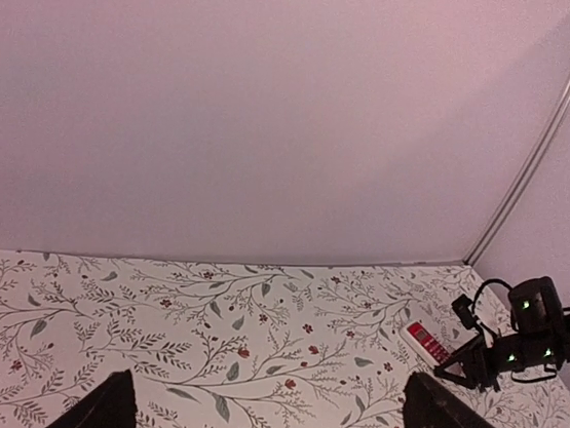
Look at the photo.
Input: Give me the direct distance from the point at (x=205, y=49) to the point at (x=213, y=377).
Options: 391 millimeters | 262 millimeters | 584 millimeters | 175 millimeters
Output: 391 millimeters
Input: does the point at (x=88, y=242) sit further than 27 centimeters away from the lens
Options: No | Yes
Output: Yes
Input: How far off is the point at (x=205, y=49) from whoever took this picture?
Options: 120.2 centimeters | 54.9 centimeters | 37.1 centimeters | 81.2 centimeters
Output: 37.1 centimeters
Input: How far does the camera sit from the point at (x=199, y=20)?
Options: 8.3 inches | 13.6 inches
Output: 13.6 inches
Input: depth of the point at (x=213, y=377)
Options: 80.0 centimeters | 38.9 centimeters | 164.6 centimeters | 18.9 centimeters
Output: 38.9 centimeters
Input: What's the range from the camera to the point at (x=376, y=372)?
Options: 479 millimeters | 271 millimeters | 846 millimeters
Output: 479 millimeters
